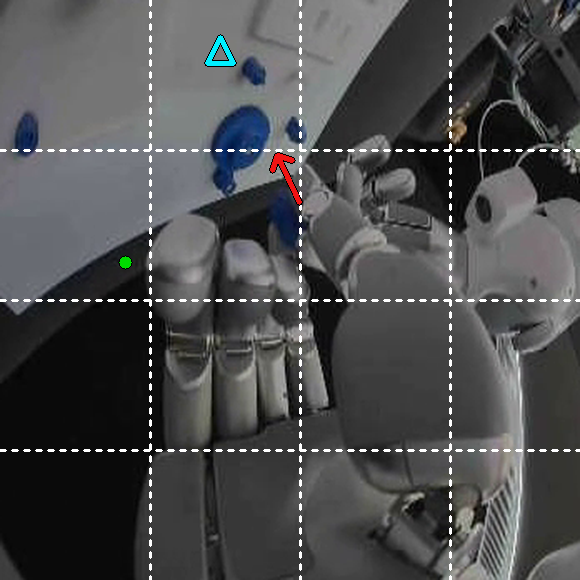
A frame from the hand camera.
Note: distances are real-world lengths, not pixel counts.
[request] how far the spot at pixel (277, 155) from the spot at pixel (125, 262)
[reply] Best guess: 8.3 inches.
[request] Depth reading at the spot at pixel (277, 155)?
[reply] About 10.8 inches.
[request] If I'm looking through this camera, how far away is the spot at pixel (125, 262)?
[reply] 8.7 inches, roughly.
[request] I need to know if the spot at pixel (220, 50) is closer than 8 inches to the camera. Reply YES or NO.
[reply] YES
